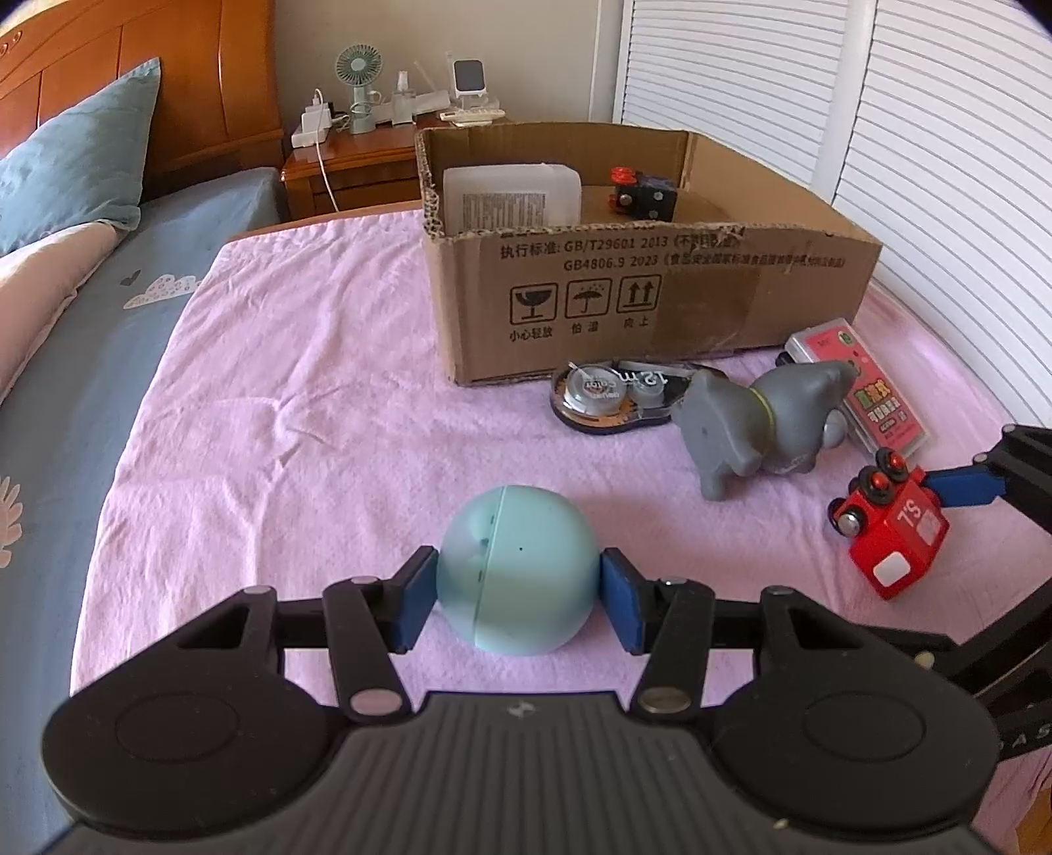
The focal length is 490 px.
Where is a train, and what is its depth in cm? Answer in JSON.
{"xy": [891, 533], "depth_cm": 14.2}
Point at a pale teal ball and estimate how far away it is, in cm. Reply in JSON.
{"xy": [518, 569], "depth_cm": 12.7}
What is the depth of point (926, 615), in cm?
14.3
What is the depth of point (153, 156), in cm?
67.6
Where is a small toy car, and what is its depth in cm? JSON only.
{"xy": [642, 195], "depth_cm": 32.1}
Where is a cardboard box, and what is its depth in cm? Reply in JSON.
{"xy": [632, 296], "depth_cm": 20.5}
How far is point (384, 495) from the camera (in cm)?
18.4
